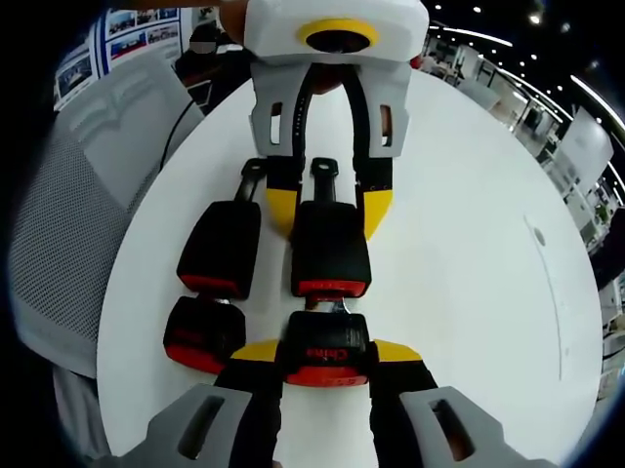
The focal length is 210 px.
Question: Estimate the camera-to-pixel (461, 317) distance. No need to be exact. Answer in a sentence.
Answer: Pixel (461, 317) is at a depth of 6 inches.

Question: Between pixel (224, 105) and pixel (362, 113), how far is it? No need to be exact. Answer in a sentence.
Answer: Taking depth into account, pixel (362, 113) and pixel (224, 105) are 14 inches apart.

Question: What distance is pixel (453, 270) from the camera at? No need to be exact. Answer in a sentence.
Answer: From the viewpoint of this photo, pixel (453, 270) is 7 inches away.

